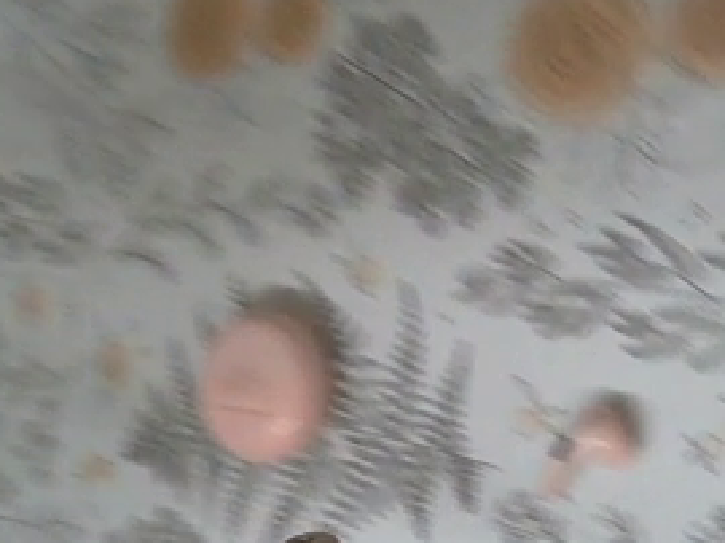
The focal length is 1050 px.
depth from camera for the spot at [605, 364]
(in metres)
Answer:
Approximately 0.281 m.
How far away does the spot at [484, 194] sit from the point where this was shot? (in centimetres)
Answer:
Somewhere near 30.8 cm.
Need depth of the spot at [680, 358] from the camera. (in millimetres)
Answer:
Somewhere near 268 mm.
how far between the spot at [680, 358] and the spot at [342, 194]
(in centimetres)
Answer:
I'd say 12.3 cm.
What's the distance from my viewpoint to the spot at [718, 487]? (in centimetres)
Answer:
About 26.0 cm.
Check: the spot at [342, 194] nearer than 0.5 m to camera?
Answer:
Yes
